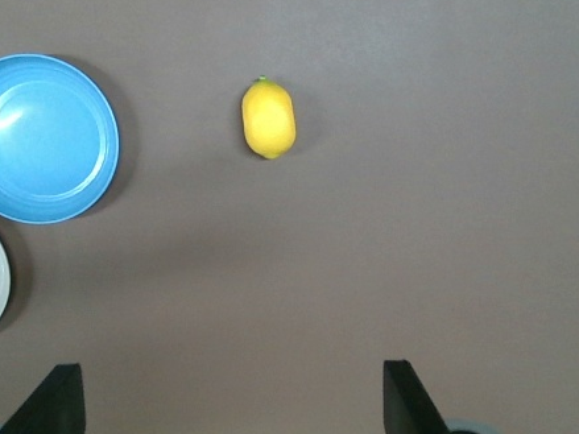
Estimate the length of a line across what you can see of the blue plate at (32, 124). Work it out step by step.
Physical size ≈ 19.8 cm
Opposite edges: (32, 54), (32, 223)
Apparent size = 223 − 54 = 169 px
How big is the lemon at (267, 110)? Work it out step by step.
Physical size ≈ 9.2 cm
Opposite edges: (262, 77), (274, 158)
Apparent size = √((274 − 262)² + (158 − 77)²) = 82 px
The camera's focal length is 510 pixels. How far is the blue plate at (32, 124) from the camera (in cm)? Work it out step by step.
Depth = focal length × physical size ÷ apparent size = 510 × 19.8 ÷ 169 = 59.8 cm
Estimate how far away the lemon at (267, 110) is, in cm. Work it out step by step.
Depth = focal length × physical size ÷ apparent size = 510 × 9.2 ÷ 82 = 57.2 cm
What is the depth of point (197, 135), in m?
0.618
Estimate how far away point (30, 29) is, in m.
0.594
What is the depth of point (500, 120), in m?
0.617
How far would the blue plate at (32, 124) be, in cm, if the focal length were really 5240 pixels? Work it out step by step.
Depth = focal length × physical size ÷ apparent size = 5240 × 19.8 ÷ 169 = 613.9 cm
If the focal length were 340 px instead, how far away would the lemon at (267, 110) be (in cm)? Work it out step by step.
Depth = focal length × physical size ÷ apparent size = 340 × 9.2 ÷ 82 = 38.1 cm
